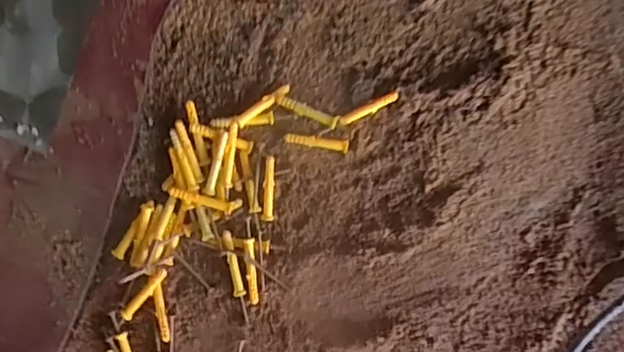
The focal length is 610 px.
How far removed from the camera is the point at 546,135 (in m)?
0.55

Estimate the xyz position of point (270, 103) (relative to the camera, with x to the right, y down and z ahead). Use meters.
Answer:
(-0.037, -0.064, 0.541)

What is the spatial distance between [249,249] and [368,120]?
6.08 inches

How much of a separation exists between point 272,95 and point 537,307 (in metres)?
0.30

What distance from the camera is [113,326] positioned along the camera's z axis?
53.6 cm

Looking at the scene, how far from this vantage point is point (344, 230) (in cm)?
54.4

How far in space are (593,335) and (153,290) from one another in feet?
1.24

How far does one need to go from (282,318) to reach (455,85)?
0.831 feet

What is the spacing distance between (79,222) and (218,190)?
12.6 centimetres

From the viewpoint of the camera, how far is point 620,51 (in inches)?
21.49

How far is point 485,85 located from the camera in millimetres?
533

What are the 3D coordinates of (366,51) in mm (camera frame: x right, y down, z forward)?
(49, -111, 548)

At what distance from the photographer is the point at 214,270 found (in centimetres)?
54.3

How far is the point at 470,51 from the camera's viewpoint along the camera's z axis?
0.54 meters

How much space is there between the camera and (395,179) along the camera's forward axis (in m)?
0.55

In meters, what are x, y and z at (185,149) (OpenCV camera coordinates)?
(-0.110, -0.023, 0.534)

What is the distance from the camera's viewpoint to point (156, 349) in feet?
1.75

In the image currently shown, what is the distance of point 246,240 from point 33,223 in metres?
0.19
